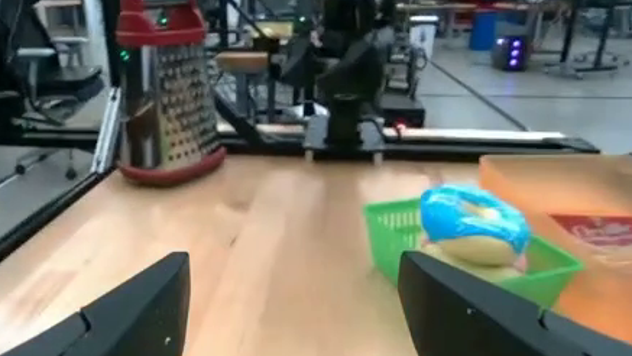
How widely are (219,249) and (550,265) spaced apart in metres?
0.296

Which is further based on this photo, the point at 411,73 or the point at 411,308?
the point at 411,73

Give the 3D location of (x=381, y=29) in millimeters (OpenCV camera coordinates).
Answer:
(72, -169, 554)

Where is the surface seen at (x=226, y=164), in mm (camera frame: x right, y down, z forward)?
(-140, -21, 716)

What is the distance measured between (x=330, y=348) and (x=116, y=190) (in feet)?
1.309

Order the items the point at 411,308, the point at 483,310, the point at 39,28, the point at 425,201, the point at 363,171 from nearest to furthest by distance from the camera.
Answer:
the point at 483,310, the point at 411,308, the point at 425,201, the point at 363,171, the point at 39,28

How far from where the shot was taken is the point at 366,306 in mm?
401

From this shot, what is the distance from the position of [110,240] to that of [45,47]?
2902 millimetres

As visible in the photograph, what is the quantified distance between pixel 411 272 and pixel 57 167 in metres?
3.346

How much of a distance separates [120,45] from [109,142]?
0.551 ft

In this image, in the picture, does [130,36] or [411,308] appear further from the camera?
[130,36]

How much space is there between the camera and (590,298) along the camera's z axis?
1.218ft

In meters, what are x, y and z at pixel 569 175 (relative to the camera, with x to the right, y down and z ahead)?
(0.298, -0.002, 0.599)

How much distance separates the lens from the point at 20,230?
488 millimetres

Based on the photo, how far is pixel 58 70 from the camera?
2899mm

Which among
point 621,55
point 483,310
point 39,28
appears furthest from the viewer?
point 621,55

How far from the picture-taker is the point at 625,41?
19.086 ft

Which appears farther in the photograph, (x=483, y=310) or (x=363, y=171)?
(x=363, y=171)

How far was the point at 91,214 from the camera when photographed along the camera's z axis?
538 millimetres

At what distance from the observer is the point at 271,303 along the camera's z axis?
398 millimetres

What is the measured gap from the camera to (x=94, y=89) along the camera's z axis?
2.877 m

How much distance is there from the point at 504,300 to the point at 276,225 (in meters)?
0.460

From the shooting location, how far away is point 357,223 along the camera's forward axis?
54.1 centimetres
